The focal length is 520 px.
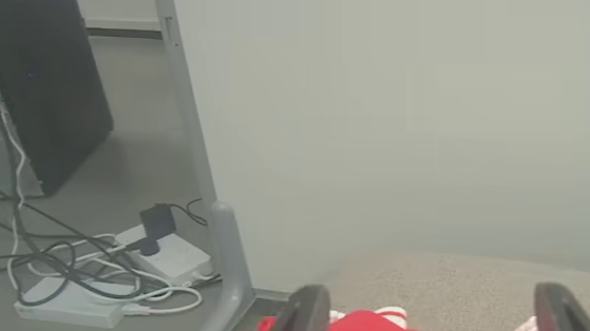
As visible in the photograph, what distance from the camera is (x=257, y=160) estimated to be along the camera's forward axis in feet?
2.62

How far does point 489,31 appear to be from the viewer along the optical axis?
0.59m

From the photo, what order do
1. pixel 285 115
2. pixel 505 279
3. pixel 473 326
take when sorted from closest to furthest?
pixel 473 326 < pixel 505 279 < pixel 285 115

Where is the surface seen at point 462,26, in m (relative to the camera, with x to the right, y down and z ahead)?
(0.191, -0.162, 0.605)

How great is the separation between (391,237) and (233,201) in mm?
250

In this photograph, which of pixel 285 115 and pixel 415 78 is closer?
pixel 415 78

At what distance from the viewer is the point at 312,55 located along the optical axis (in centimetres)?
69.6

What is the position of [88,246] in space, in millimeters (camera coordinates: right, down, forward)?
(-429, 178, 1239)

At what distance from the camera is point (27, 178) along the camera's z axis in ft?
4.91

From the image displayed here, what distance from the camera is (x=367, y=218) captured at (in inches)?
30.11

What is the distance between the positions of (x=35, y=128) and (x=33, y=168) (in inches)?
4.14

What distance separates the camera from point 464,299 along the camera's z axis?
1.289 ft

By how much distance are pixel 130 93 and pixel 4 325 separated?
1424mm

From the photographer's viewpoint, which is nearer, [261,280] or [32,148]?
[261,280]

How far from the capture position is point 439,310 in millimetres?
387

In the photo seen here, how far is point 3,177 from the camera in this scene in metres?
1.48

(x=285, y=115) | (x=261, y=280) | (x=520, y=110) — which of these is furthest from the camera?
(x=261, y=280)

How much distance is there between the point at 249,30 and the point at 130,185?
1002 millimetres

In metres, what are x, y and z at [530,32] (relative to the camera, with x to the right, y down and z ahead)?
(0.261, -0.155, 0.574)

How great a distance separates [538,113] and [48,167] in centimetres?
131.7

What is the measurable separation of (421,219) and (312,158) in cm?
17.4

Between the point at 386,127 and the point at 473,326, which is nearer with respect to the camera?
the point at 473,326

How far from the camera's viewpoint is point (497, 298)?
0.39 metres
